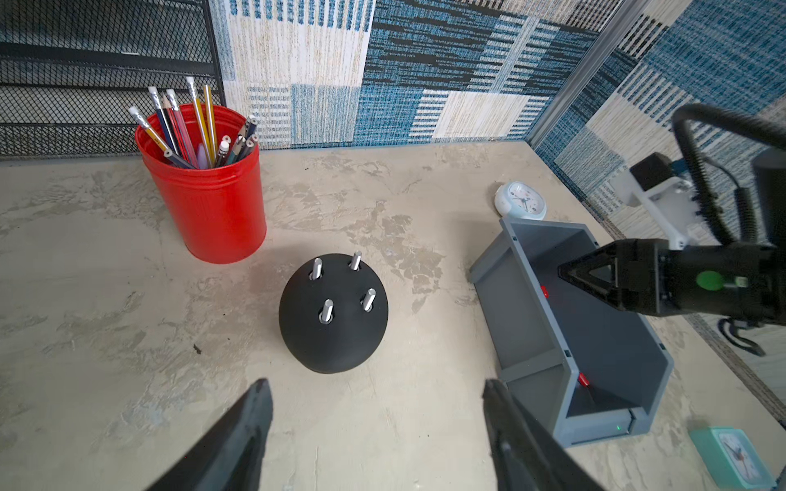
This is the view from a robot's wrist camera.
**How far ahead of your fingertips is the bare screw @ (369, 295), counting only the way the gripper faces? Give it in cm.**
about 13.8 cm

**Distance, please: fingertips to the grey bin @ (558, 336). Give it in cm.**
about 26.5 cm

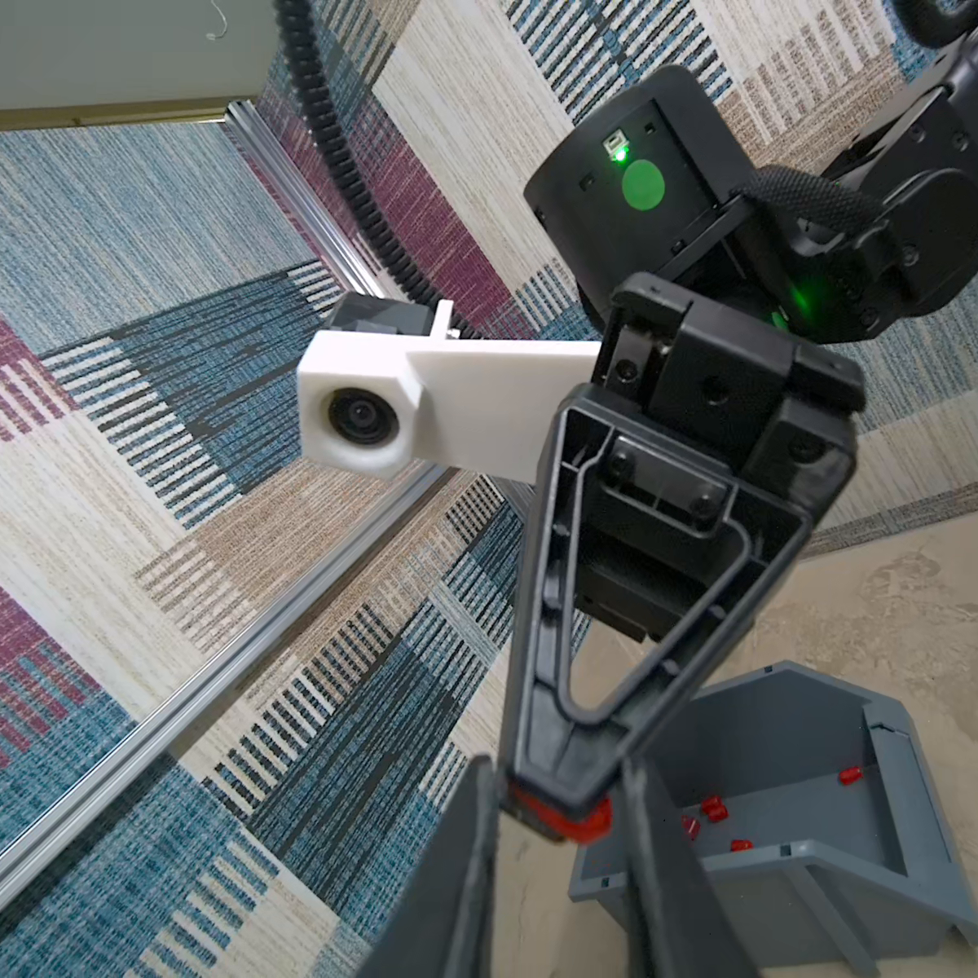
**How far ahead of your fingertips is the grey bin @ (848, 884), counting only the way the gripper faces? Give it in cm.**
about 12.6 cm

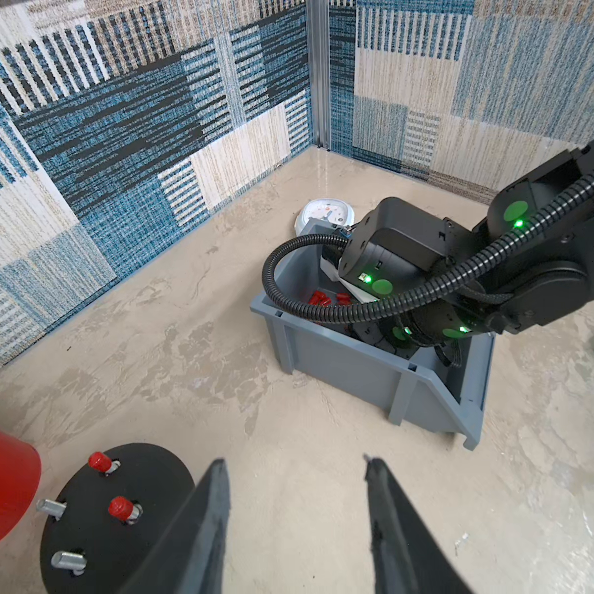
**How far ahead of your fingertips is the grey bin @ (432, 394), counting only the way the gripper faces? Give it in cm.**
about 15.9 cm

